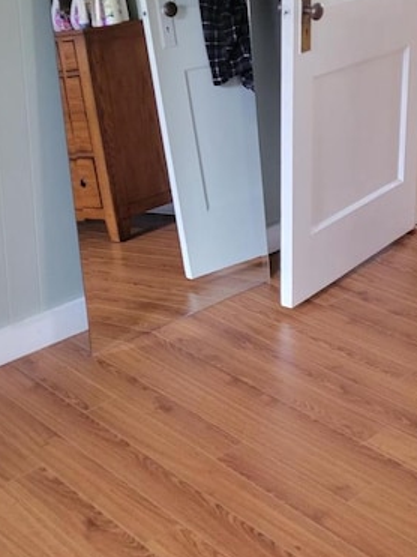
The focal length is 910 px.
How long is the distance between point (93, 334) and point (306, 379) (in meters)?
0.61

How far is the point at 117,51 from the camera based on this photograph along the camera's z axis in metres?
2.43

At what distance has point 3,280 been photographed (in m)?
2.48

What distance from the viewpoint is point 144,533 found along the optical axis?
194 centimetres

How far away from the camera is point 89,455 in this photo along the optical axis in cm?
217

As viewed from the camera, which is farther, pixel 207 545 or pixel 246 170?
pixel 246 170

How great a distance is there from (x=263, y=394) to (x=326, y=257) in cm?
65

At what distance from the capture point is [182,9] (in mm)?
2569

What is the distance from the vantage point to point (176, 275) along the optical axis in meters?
2.79

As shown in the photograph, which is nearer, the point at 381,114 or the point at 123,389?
the point at 123,389

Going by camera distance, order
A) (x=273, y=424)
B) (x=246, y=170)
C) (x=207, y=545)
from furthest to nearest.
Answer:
(x=246, y=170) > (x=273, y=424) > (x=207, y=545)

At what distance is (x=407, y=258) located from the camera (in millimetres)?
3162

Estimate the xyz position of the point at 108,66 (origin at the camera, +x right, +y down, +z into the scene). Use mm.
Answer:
(-273, -578, 2430)

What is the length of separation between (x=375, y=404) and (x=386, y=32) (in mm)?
1202

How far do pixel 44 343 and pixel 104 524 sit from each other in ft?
2.54

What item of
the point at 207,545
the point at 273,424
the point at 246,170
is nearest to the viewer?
the point at 207,545

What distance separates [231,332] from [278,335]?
135mm

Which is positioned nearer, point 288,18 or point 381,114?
point 288,18

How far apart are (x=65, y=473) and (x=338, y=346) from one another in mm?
890

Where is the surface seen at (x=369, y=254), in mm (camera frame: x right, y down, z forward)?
(548, -87, 3135)

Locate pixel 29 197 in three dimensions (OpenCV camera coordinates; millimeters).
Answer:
(-486, -220, 2442)

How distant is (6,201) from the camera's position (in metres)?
2.40

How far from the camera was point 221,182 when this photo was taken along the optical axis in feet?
9.36
